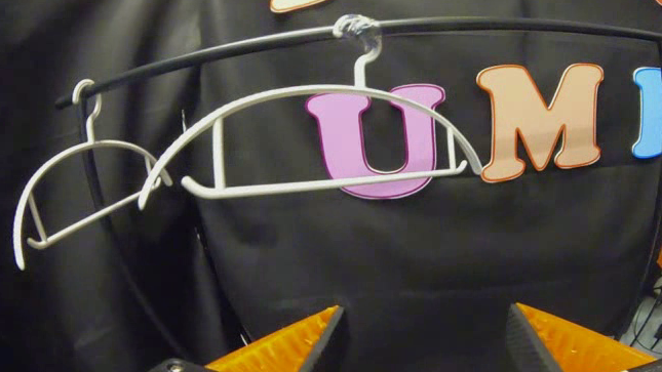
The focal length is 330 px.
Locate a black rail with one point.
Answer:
[485, 24]

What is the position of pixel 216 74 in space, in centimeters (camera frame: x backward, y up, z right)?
(-71.6, 28.8, -29.1)

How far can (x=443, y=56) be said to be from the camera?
59.6cm

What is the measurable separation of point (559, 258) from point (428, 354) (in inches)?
18.56

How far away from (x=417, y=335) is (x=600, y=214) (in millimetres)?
601

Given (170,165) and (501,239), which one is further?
(170,165)

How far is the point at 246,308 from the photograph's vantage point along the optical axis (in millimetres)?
862

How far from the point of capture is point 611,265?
61.6 cm

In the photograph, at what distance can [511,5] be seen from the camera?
0.53 metres

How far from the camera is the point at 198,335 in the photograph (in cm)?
81.4

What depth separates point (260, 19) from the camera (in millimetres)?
661

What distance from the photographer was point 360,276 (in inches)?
29.91

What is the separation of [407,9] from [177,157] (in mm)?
673

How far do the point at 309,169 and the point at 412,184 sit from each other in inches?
8.90

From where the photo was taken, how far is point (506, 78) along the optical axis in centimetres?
57.6

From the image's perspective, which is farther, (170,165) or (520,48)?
(170,165)

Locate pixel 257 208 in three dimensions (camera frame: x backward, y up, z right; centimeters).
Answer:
(-77.2, -6.2, -17.9)
